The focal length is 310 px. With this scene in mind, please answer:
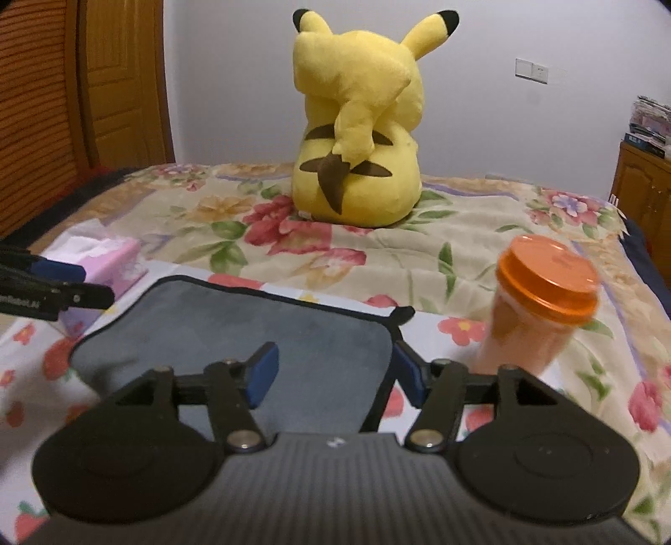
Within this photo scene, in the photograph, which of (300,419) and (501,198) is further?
(501,198)

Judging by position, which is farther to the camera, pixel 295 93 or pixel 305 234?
pixel 295 93

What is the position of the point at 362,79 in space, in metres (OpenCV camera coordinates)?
(0.038, -0.288, 0.390)

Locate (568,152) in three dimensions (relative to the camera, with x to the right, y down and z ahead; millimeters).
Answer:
(1154, -617, 1145)

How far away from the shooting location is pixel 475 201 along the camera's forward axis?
0.63m

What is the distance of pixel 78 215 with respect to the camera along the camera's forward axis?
1.786 ft

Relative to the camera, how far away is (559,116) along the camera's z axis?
106.4 centimetres

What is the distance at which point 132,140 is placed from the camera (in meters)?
1.31

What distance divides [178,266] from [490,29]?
5.026ft

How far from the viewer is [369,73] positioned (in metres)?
0.39

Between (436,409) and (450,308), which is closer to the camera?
(436,409)

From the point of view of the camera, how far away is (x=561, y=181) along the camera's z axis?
4.060ft

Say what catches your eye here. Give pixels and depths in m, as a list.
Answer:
- orange lidded cup [541, 310]: 0.156 m

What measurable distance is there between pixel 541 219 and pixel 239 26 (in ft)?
5.35

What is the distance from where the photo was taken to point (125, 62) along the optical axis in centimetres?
104.7

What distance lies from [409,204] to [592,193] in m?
1.43

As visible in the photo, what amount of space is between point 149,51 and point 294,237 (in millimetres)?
1698

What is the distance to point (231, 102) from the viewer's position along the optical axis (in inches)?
56.68
